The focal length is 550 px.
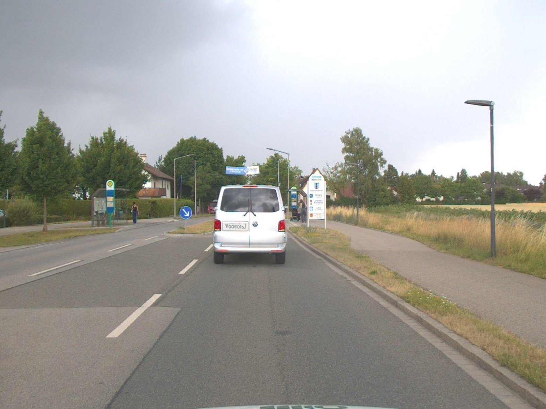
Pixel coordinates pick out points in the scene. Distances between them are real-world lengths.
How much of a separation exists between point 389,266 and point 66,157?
24.3 meters

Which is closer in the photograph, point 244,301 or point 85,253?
point 244,301

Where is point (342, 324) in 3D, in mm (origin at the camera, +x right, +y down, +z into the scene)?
(878, 1452, 7011)

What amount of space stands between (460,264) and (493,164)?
2.86 meters

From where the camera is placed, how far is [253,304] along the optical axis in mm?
8329

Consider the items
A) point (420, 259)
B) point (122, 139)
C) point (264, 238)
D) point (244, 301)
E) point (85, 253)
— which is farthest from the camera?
point (122, 139)

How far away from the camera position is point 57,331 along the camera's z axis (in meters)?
6.49

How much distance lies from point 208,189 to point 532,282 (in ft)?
218

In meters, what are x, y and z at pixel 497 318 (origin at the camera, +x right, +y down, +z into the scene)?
(2.99, 1.45, 7.35)

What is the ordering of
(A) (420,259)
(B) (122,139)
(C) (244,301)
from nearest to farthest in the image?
(C) (244,301)
(A) (420,259)
(B) (122,139)

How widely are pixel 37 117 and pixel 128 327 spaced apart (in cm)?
2892

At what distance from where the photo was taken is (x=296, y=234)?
2612 centimetres

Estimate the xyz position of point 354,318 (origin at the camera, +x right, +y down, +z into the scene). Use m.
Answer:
(1.10, 1.47, 7.46)

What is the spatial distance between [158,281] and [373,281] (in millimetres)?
4164

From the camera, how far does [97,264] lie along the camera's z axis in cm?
1377

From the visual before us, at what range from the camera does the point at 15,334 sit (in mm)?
6406

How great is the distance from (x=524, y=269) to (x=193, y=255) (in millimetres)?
8873

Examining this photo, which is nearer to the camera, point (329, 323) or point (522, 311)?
point (329, 323)

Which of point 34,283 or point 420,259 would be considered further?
point 420,259

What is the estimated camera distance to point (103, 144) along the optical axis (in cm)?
4364

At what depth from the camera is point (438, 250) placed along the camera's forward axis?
18440 millimetres

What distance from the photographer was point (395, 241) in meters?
22.4

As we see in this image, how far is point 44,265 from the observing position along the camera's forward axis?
13890 millimetres
